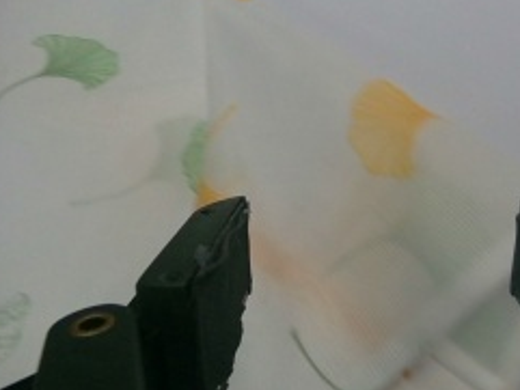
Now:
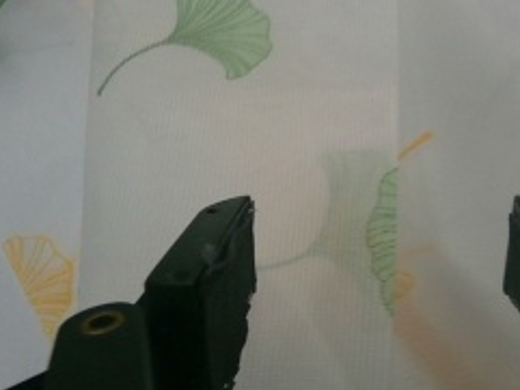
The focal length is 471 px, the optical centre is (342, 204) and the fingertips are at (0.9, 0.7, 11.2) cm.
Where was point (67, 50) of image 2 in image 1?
out of view
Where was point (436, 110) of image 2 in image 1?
[235, 87]
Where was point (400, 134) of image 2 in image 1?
[209, 104]
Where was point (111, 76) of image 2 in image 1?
out of view
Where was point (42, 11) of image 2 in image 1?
out of view
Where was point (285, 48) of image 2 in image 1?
[128, 68]
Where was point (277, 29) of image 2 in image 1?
[122, 58]
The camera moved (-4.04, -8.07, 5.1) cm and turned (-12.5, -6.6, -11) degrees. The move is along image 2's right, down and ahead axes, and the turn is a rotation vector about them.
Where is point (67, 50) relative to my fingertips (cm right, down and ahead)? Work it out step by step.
Match in image 1: out of view, so can't triangulate
Estimated depth ≈ 21.7 cm
Right of the camera ≈ -12.8 cm
Down from the camera ≈ -7.2 cm
From the fingertips = (right, down, depth) - fingertips = (-12.8, -7.2, 21.7) - (0.9, 0.7, 11.2) = (-13.7, -7.9, 10.5) cm
If I closed now, would that point be between the fingertips? no
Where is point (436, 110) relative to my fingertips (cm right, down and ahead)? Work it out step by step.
Match in image 1: (235, 87)
Lens distortion: small
With the camera's turn undone = (235, 87) rotated by (12.5, 6.6, 11) degrees = (320, -42)
Shift in y = -42 - 110 = -152 px
Pixels from centre = -42 - 204 = -246 px
Depth = (focal length * move down - pixels from centre * move ahead) / shift = (471 * (-8.07) - (-246) * 5.1) / (-152) = (-3800.97 - (-1254.6)) / (-152) = -2546.37 / (-152) = 16.8 cm
Right of the camera = (x - centre x) * depth / focal length = (436 - 342) * 16.8 / 471 = 3.4 cm
Down from the camera = (y - centre y) * depth / focal length = (110 - 204) * 16.8 / 471 = -3.4 cm
From the fingertips = (right, down, depth) - fingertips = (3.4, -3.4, 16.8) - (0.9, 0.7, 11.2) = (2.5, -4.1, 5.6) cm
If I closed now, would that point be between the fingertips? no
